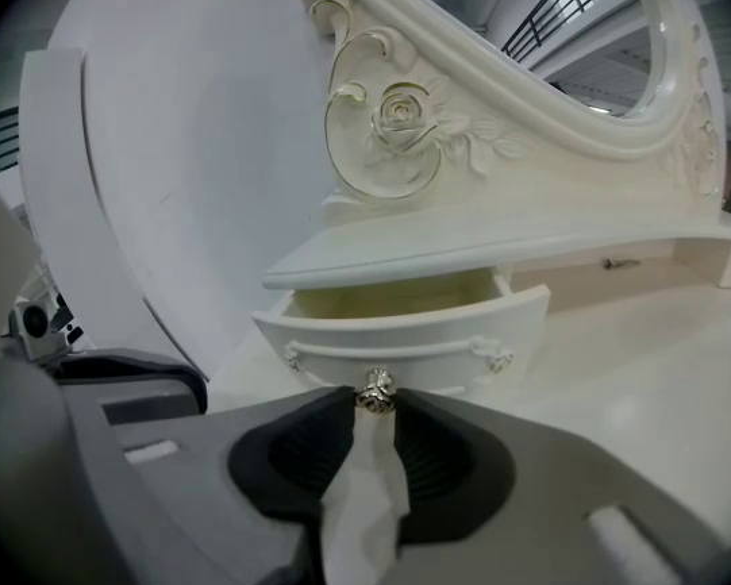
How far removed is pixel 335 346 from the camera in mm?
116

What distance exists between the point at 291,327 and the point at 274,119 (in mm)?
280

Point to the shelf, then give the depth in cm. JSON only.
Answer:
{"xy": [484, 253], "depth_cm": 9.4}

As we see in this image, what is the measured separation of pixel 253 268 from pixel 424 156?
0.334 metres

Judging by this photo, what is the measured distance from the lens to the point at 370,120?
17.0cm

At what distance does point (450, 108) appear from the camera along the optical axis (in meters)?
0.147

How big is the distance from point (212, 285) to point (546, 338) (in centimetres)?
57.7

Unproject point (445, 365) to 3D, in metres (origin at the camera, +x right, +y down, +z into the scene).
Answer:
(0.044, 0.041, 0.105)

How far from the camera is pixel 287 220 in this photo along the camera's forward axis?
0.291 meters

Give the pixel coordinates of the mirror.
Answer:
(593, 24)

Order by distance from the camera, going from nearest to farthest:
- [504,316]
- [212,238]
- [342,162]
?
[504,316]
[342,162]
[212,238]

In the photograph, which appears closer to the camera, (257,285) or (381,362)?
(381,362)

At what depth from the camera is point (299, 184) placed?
0.257 meters

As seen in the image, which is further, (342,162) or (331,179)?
(331,179)

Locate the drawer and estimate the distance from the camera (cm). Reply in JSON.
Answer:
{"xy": [408, 339], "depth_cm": 10.4}

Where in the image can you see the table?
[660,347]

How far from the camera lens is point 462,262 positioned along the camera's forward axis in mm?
97

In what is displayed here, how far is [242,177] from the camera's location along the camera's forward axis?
265 mm

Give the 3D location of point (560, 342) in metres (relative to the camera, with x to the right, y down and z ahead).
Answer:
(0.167, 0.044, 0.131)

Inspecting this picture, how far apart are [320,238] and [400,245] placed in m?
0.111

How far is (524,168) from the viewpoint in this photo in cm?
15.6
